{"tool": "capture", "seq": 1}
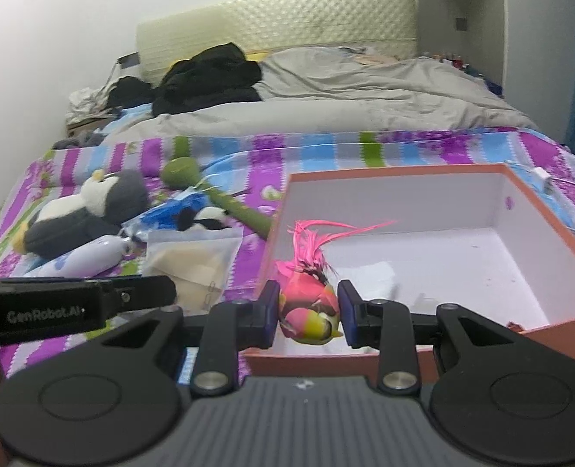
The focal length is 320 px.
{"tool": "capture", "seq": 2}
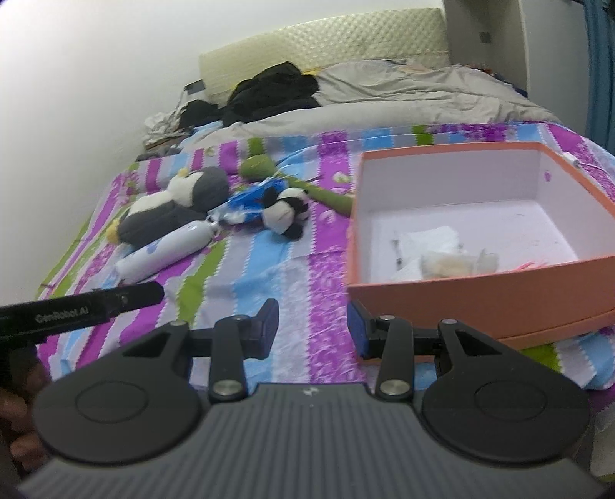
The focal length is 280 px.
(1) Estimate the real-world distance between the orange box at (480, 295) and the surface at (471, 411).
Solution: 7.2 in
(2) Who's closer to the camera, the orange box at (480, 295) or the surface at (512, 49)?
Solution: the orange box at (480, 295)
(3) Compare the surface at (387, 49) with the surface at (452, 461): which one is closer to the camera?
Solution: the surface at (452, 461)
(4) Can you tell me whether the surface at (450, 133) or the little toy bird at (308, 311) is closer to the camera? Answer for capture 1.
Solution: the little toy bird at (308, 311)
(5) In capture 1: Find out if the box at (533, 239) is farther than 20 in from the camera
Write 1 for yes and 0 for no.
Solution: 0
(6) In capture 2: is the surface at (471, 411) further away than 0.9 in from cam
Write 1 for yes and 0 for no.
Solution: 1
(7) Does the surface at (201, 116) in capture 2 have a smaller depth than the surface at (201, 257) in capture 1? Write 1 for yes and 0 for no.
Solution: 0
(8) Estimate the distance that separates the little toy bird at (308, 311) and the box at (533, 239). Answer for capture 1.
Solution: 15.0 in
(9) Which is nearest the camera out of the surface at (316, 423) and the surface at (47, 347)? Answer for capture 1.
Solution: the surface at (316, 423)
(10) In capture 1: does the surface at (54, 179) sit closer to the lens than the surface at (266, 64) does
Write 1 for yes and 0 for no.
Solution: 1
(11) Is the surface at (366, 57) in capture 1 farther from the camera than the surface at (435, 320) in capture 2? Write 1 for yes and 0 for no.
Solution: 1
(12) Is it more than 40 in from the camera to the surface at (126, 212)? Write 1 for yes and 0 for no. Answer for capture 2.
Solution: 0
